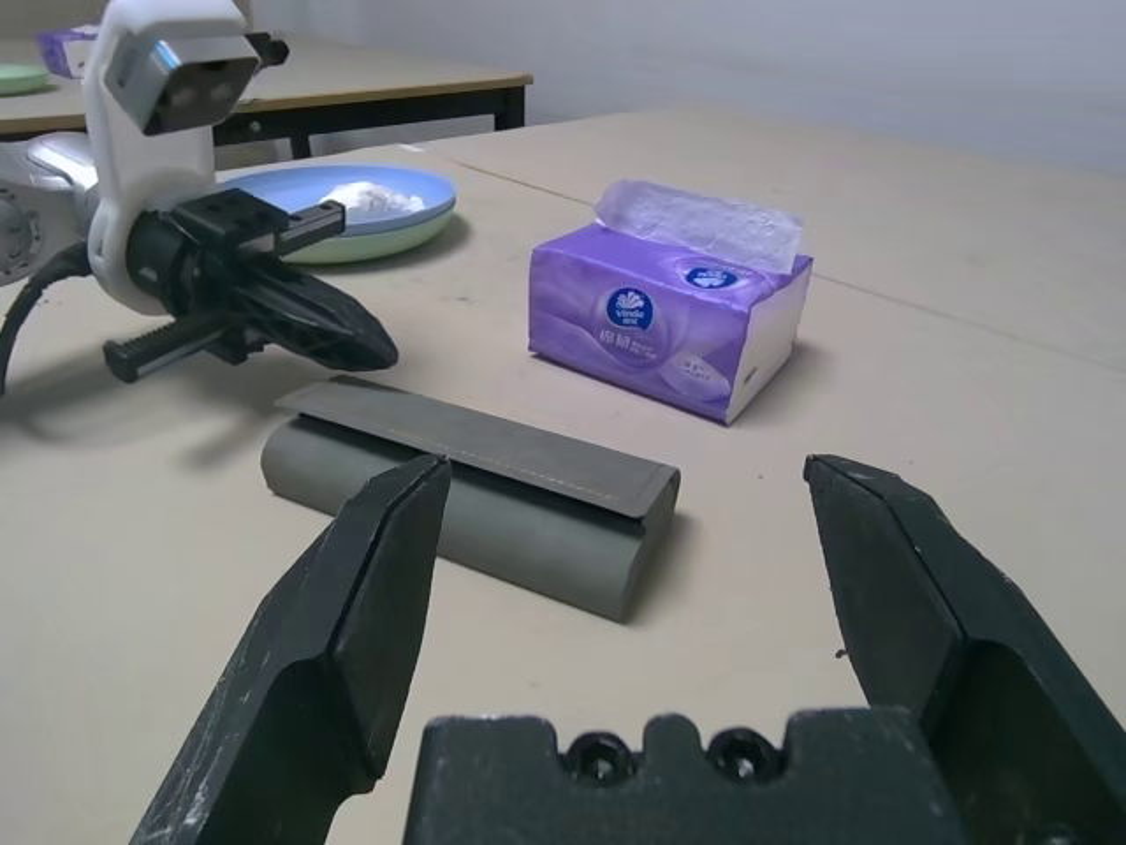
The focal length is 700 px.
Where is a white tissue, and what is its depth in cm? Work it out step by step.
Location: (752, 236)
Endpoints: (601, 196), (797, 248)
Size in pixels = sqrt((797 - 601)^2 + (248 - 196)^2) = 203 px
True size ≈ 10.6 cm
Distance from the camera = focal length * true size / size in pixels = 700 * 10.6 / 203 = 36.6 cm
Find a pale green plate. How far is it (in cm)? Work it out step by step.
Location: (342, 250)
Endpoints: (299, 261), (444, 226)
Size in pixels = sqrt((444 - 299)^2 + (261 - 226)^2) = 149 px
True size ≈ 11.1 cm
Distance from the camera = focal length * true size / size in pixels = 700 * 11.1 / 149 = 52.1 cm
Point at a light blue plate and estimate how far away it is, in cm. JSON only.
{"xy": [294, 189], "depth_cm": 60.5}
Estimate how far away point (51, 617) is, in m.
0.220
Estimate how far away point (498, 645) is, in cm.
22.0
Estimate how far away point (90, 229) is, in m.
0.289
